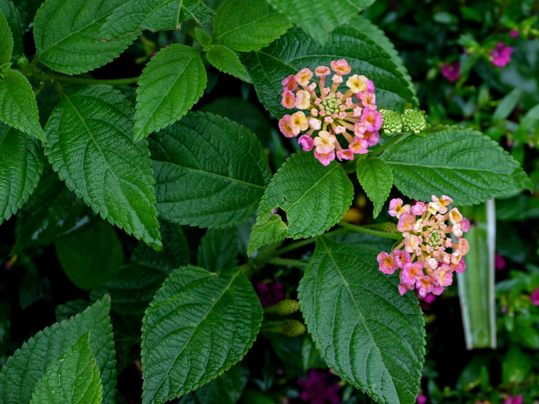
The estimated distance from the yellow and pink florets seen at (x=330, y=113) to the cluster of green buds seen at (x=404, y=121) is 2.5 cm.
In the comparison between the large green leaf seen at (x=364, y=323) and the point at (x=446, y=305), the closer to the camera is the large green leaf seen at (x=364, y=323).
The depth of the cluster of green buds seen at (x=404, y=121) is 26.3 cm.
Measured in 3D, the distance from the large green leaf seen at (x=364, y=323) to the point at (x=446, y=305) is 16.7 cm.
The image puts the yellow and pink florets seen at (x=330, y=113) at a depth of 26.2 cm.
